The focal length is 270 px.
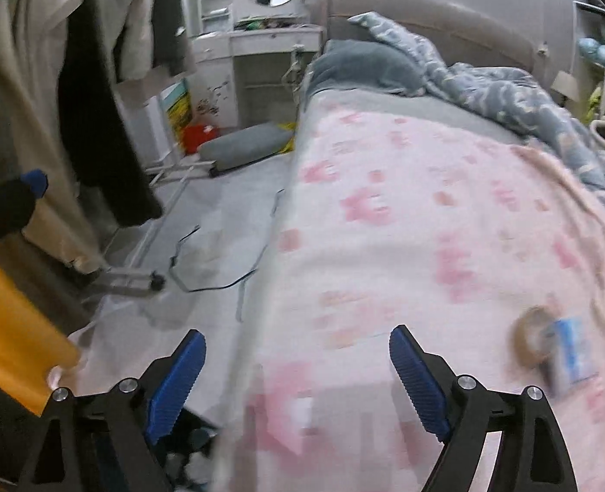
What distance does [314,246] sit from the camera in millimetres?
228

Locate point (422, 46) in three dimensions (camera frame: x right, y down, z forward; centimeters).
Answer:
(54.4, -90.4, 85.9)

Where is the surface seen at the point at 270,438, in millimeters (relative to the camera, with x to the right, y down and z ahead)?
(-18, 108, 121)

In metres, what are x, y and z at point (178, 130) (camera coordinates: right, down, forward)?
(-0.676, -0.642, 1.251)

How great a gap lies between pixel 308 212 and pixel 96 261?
0.485 meters

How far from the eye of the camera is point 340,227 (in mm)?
243

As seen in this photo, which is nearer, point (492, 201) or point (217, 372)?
point (492, 201)

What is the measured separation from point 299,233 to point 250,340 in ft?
0.345

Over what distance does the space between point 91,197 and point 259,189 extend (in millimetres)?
681

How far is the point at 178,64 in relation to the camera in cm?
71.3

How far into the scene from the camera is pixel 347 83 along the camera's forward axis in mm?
745

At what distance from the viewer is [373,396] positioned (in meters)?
0.131

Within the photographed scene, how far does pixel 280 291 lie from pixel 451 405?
6.14 inches

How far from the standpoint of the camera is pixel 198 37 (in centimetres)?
106.4

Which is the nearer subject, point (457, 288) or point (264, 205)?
point (457, 288)

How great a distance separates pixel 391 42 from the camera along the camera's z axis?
819 millimetres

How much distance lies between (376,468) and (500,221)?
0.929ft

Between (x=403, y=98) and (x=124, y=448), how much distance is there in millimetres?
872

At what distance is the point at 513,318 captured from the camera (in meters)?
0.158

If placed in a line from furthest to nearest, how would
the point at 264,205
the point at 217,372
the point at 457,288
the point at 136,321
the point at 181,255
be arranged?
1. the point at 264,205
2. the point at 181,255
3. the point at 136,321
4. the point at 217,372
5. the point at 457,288

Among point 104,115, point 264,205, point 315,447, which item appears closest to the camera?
point 315,447

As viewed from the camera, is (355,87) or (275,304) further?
(355,87)

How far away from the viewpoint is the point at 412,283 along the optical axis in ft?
0.623
